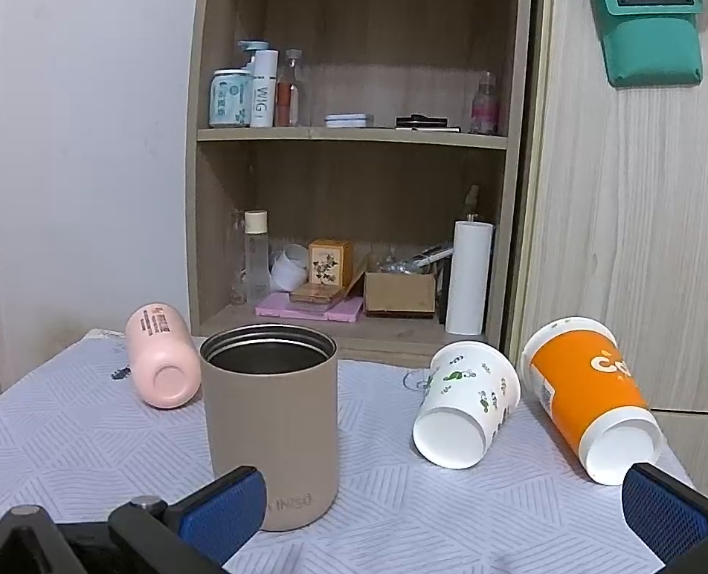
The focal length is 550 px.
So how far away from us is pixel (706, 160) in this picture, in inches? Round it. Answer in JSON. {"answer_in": 24}
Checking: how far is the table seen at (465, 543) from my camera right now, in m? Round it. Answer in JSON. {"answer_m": 0.29}
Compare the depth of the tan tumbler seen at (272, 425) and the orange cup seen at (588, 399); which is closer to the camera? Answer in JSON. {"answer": "tan tumbler"}
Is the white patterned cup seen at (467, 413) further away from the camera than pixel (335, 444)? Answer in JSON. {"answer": true}
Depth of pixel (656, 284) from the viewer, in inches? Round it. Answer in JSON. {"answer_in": 26}
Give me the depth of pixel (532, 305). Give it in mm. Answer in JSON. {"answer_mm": 712}
